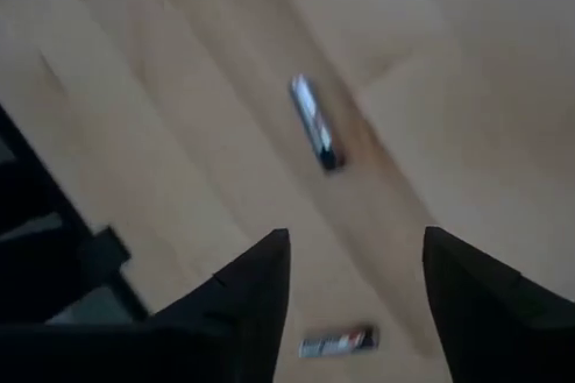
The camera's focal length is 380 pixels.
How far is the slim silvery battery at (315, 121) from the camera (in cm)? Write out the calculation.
Actual size ≈ 4.5 cm
Edges: (295, 77), (337, 169)
Apparent size = √((337 - 295)² + (169 - 77)²) = 101 px
Depth = focal length · actual size / apparent size = 380 · 4.5 / 101 = 16.9 cm
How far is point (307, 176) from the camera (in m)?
0.182
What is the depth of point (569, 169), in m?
0.142
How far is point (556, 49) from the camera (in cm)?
13.3
